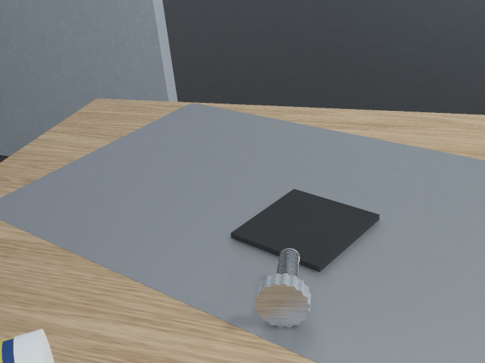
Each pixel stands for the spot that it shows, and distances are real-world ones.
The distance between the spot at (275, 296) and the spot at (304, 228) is 12.5 cm.
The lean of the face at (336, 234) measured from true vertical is 90°.
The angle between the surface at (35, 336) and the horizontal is 15°.
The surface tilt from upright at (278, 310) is 0°.
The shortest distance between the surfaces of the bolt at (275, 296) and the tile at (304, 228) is 1.6 cm.
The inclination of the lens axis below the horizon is 27°.
